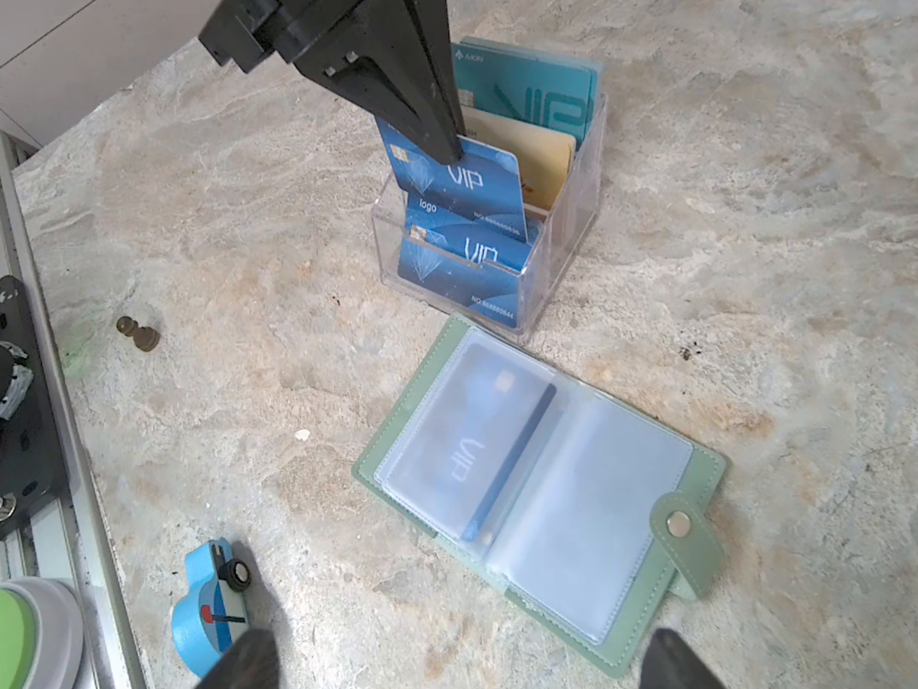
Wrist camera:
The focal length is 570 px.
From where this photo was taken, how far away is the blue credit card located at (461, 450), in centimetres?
about 29.6 centimeters
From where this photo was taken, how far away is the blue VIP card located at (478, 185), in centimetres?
about 28.3 centimeters
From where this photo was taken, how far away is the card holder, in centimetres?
about 28.7 centimeters
